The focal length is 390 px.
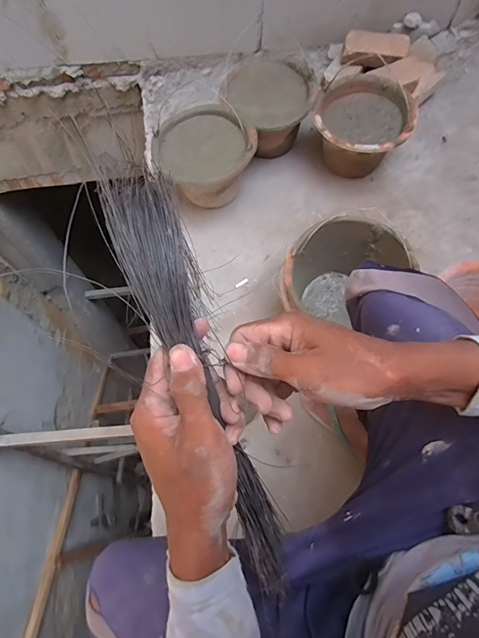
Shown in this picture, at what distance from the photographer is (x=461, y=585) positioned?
0.30 m

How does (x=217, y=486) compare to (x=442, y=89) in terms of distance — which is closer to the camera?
(x=217, y=486)

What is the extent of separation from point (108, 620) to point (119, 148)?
151.9cm

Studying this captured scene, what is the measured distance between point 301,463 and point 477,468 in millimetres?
430

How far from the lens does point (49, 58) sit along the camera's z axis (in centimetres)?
117.8

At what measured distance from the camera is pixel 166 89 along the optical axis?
4.086ft

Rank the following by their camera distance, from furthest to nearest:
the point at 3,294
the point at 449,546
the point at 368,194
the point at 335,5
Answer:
the point at 3,294
the point at 335,5
the point at 368,194
the point at 449,546

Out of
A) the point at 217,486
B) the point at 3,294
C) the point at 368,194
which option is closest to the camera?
the point at 217,486

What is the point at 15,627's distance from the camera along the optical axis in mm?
1689

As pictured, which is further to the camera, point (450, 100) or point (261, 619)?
point (450, 100)

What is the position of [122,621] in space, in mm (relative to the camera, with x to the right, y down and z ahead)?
(-147, 380, 486)

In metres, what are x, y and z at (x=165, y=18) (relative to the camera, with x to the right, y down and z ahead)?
(-0.217, -0.881, 1.137)

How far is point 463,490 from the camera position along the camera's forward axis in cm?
40.1

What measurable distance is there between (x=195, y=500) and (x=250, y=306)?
0.69m

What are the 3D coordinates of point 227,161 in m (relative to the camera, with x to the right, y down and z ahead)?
(-0.029, -0.374, 0.921)

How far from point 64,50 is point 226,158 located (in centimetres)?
68.7

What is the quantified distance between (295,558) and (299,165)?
95.3cm

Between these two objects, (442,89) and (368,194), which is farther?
(442,89)

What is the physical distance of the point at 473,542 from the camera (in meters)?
0.38

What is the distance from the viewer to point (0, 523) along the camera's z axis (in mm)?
1722

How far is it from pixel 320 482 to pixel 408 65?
46.39 inches

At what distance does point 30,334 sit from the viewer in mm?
2262

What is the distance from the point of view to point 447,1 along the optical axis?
1.15m
